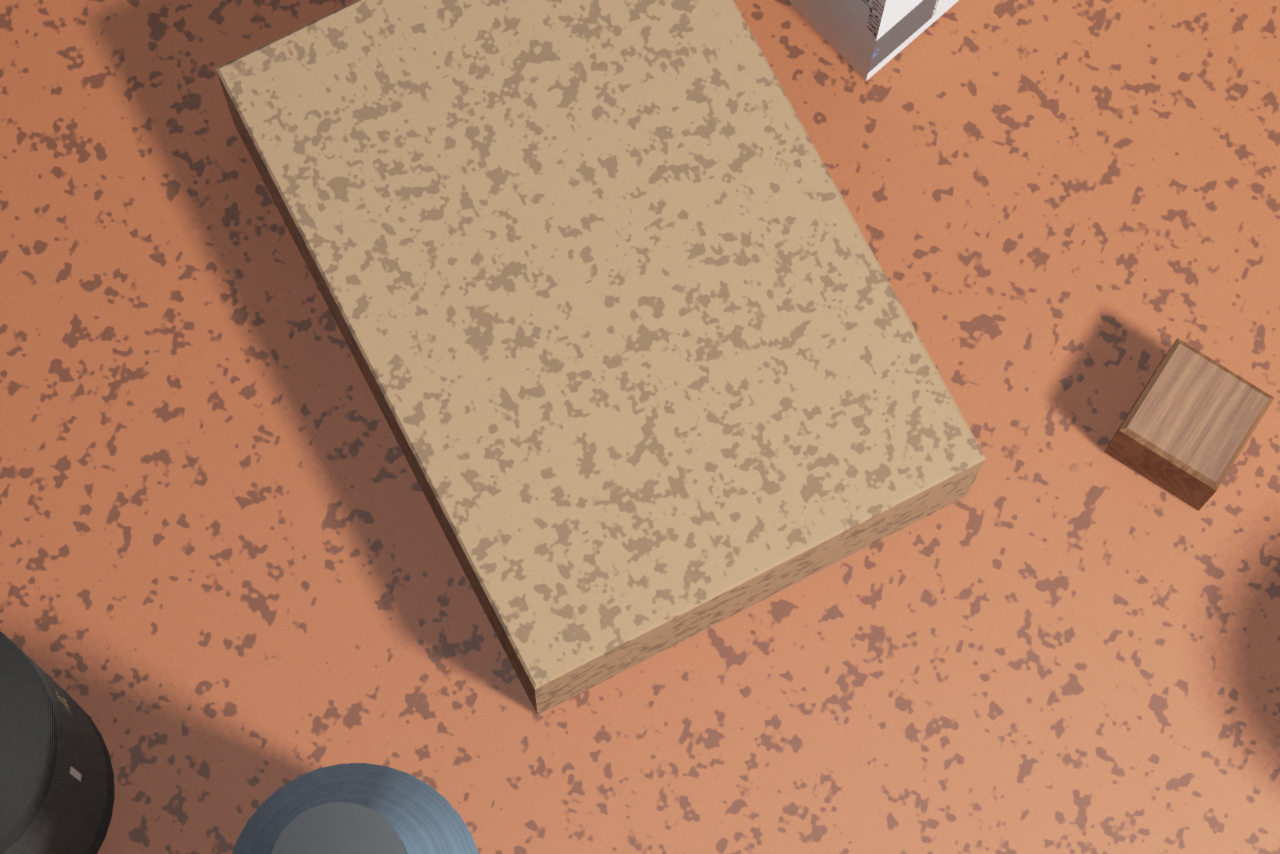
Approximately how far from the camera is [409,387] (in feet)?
2.862

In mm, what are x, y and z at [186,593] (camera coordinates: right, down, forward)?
(-122, 45, 910)

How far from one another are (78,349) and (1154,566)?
0.981 feet

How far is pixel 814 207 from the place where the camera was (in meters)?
0.884

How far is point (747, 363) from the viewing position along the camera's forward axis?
0.875m

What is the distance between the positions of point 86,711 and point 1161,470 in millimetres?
295

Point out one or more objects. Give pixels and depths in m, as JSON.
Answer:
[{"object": "block", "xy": [1189, 424], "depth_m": 0.893}]

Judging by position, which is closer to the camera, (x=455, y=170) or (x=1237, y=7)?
(x=455, y=170)

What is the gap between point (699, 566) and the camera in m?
0.863

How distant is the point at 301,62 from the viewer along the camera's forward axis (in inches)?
35.08

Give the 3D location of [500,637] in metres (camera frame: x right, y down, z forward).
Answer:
(-0.037, 0.056, 0.894)

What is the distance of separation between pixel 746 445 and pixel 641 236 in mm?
62

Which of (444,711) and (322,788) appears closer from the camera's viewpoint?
(322,788)

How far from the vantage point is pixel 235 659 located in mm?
906

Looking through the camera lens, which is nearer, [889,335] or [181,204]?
[889,335]

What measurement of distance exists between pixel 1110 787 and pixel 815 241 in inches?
6.55

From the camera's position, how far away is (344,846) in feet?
2.384

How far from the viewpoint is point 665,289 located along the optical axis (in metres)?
0.879
